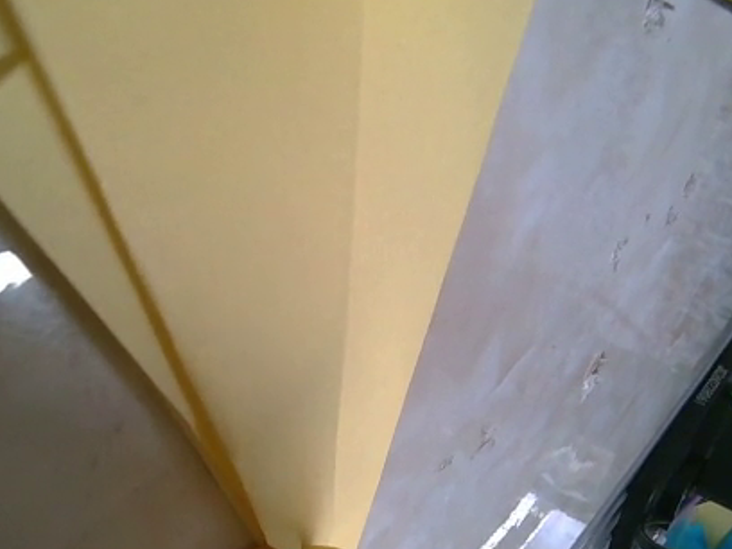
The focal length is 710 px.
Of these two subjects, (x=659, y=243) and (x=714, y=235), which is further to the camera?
(x=714, y=235)

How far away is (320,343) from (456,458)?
0.208 feet

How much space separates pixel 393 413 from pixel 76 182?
0.07 meters

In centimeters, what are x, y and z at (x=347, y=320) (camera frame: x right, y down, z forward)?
(-0.2, 0.5, 8.0)

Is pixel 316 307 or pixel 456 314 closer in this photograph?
pixel 316 307

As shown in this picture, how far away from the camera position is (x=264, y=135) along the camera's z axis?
0.06m

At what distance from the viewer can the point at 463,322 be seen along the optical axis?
111mm

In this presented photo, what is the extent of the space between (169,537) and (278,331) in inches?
0.97

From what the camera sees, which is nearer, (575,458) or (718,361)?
(575,458)

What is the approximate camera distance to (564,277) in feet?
0.46

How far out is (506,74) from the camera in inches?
3.66

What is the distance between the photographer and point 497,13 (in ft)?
0.28

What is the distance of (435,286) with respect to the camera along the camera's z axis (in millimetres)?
99

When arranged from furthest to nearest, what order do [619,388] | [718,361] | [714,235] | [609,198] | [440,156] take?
1. [718,361]
2. [714,235]
3. [619,388]
4. [609,198]
5. [440,156]

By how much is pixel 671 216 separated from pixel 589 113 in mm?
84

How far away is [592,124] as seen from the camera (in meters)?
0.12

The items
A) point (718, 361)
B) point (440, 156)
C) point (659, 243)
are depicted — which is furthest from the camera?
point (718, 361)

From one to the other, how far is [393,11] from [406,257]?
0.03 metres

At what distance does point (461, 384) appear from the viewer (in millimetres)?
120

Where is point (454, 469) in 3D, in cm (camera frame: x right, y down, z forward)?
(1.7, 3.6, 13.2)

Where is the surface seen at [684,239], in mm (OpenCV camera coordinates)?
(92, -10, 216)

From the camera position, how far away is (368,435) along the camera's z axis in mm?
98

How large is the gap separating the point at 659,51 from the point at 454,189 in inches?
2.70
